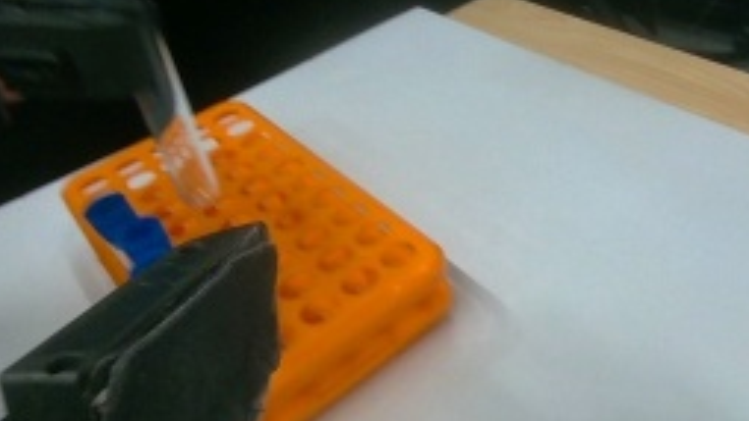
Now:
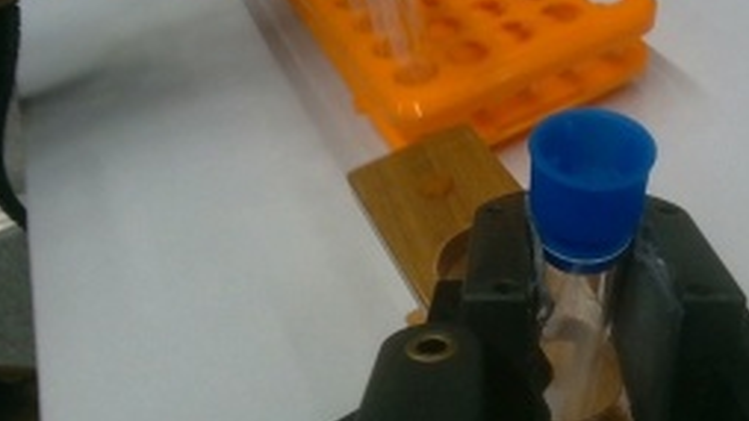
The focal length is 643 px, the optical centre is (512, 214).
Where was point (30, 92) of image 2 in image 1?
out of view
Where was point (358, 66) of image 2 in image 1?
hidden
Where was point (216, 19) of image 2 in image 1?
[49, 300]
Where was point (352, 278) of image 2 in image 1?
out of view
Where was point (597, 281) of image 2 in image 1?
out of view
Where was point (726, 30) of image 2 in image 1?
[525, 241]
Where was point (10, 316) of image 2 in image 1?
out of view
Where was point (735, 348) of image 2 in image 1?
on the gripper
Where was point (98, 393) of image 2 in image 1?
out of view
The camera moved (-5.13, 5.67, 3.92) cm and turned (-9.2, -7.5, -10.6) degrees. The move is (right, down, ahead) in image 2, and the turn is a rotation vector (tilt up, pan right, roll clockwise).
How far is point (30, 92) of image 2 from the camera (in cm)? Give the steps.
Match in image 1: out of view, so can't triangulate
Estimated depth ~ 34.9 cm
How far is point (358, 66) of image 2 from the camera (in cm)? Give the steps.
Match in image 1: hidden, so can't triangulate
Estimated depth ~ 25.6 cm
